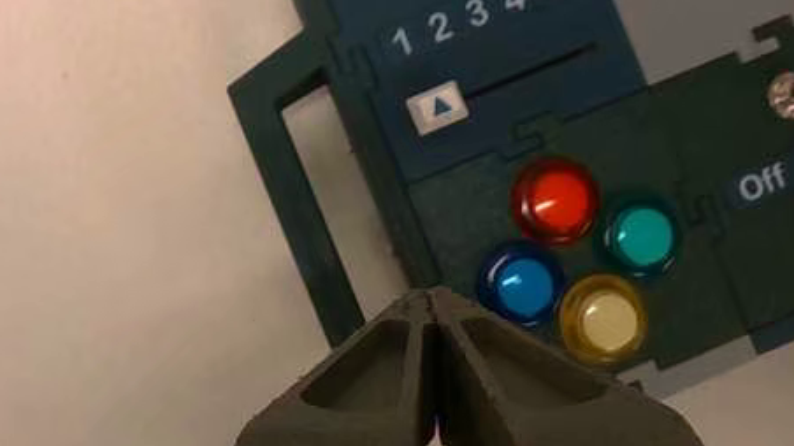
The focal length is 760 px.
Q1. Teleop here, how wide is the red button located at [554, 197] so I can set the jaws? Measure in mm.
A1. 30

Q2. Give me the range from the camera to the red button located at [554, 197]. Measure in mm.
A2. 273

